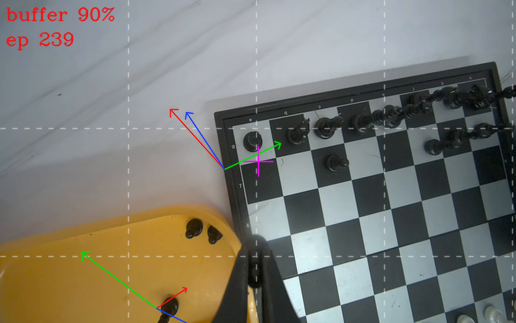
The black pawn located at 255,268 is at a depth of 86 mm.
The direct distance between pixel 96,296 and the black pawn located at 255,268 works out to 190 mm.
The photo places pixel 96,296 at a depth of 173 mm.
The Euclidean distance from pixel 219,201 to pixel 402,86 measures 225 mm.
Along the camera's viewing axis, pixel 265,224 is 172 mm out.
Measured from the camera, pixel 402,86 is 193 mm away.
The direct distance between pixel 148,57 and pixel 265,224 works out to 200 mm.
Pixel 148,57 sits 190 mm from the camera.
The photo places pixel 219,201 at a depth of 189 mm.
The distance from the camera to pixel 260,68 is 200 mm.
